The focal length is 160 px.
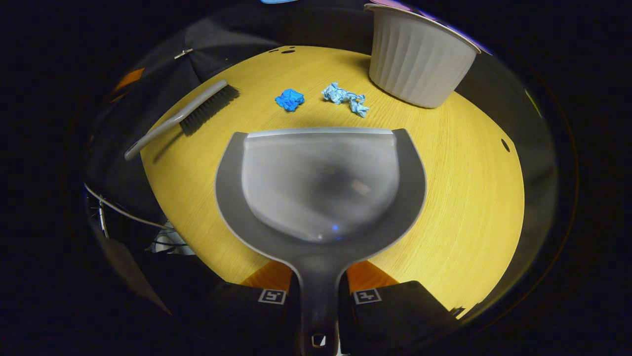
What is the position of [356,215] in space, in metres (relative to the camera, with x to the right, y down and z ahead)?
(0.038, 0.036, 0.145)

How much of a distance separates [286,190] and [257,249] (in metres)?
0.07

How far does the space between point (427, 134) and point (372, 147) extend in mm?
136

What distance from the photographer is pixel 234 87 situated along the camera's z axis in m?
0.28

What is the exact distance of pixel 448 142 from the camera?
196mm

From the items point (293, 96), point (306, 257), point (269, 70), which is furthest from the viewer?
point (269, 70)

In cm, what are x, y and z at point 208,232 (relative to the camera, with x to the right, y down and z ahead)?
(-14.2, 7.5, 16.2)

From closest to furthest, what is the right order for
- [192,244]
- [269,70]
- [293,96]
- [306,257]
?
[306,257]
[192,244]
[293,96]
[269,70]

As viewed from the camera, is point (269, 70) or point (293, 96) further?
point (269, 70)

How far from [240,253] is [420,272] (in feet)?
0.71

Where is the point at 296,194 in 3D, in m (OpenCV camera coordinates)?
(-0.021, 0.014, 0.155)

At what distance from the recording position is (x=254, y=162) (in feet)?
0.54

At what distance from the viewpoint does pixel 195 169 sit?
0.20 m

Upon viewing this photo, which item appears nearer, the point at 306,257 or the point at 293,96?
the point at 306,257

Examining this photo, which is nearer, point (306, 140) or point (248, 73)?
point (306, 140)

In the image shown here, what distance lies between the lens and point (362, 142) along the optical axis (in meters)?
0.16

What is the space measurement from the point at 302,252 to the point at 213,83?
0.55 metres

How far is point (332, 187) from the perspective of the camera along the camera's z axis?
157 mm

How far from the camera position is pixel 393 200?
0.14 meters

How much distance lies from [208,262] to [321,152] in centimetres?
21.7

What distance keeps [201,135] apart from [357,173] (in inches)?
11.04

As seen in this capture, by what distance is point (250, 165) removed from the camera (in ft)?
0.53

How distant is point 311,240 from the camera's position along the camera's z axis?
0.14 meters
